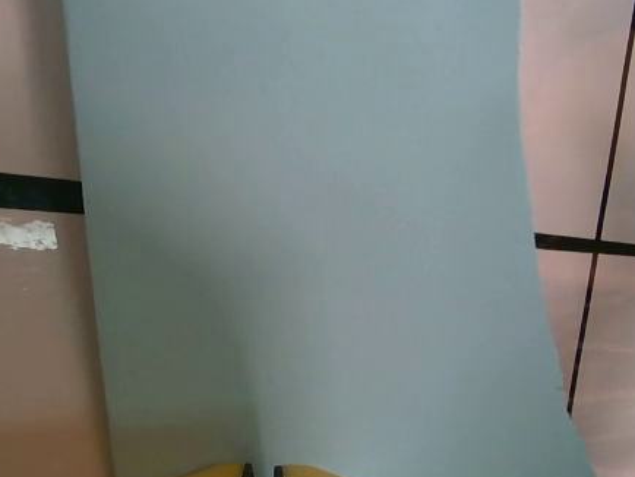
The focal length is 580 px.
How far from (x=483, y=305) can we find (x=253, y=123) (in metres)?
0.076

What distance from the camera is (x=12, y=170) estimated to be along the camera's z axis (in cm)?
6.3

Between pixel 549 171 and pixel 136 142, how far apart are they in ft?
0.367

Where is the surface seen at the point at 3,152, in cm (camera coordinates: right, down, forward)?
(-3.5, -1.0, 6.3)

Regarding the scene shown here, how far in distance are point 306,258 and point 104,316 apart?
3.6 cm

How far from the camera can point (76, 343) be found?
0.230 ft

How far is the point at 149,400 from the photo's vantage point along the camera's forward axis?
0.078 meters

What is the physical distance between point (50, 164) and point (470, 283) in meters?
0.094

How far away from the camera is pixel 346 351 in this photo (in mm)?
105

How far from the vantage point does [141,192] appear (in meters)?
0.075

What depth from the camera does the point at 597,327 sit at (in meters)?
0.185

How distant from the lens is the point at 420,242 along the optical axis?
11.7cm

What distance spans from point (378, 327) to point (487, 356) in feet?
0.140

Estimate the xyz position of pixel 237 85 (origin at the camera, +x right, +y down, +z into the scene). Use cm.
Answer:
(-1.2, -2.2, 8.4)

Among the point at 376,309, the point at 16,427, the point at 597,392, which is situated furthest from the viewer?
the point at 597,392

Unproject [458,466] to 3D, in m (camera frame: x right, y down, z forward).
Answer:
(0.033, 0.054, 0.137)

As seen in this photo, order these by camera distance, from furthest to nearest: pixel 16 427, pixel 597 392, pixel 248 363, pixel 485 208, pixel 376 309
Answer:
pixel 597 392 > pixel 485 208 > pixel 376 309 > pixel 248 363 > pixel 16 427

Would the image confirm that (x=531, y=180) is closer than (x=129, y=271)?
No

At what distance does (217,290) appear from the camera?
0.084 meters

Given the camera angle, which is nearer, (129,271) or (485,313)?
(129,271)

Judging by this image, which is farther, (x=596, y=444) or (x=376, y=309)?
(x=596, y=444)

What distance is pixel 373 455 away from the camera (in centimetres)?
11.4
